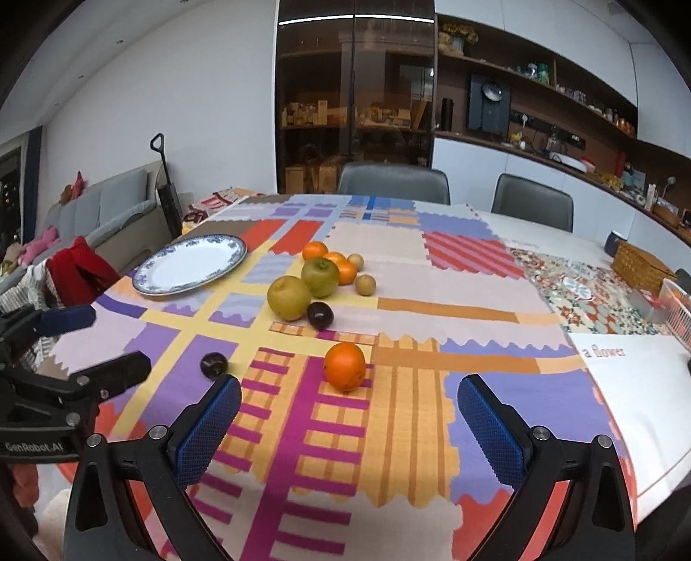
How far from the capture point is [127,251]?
57.47 inches

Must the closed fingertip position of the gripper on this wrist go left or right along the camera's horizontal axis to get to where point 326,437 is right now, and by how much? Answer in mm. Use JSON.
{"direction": "left", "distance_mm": 19}

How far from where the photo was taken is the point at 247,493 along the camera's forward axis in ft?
0.467

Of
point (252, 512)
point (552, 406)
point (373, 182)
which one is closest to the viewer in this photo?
point (252, 512)

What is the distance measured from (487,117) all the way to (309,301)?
1.667 metres

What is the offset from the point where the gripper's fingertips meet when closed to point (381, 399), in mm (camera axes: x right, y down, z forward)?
(26, 52, 90)

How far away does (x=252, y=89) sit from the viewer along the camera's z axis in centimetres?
131.1

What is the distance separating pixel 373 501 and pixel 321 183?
1563mm

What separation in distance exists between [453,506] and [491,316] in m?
0.243

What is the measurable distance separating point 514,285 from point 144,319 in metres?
0.565

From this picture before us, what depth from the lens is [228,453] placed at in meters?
0.166

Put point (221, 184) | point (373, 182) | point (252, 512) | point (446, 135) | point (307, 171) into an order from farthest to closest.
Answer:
point (221, 184) > point (307, 171) > point (446, 135) > point (373, 182) > point (252, 512)

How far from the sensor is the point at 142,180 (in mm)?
1569

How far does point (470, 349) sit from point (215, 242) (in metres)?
0.473

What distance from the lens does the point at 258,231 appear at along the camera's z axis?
0.531 meters

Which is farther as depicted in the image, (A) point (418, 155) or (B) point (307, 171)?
(B) point (307, 171)

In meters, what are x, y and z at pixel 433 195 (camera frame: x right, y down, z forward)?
(0.276, -0.337, 0.802)

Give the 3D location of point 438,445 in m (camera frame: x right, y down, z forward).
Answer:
(0.070, 0.117, 0.180)

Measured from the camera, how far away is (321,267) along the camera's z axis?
12.57 inches

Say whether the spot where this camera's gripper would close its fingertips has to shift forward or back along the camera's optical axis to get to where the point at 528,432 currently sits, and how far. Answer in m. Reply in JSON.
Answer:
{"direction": "back", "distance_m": 0.067}

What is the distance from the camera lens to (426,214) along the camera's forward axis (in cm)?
66.5

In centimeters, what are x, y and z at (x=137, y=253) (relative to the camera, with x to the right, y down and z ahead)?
(-166.8, -34.6, 158.3)

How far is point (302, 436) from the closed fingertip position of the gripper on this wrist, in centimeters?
10.0

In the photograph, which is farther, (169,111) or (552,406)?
(169,111)

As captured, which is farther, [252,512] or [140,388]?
[140,388]

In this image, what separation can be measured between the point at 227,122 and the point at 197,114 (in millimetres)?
310

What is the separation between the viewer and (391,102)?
1152 mm
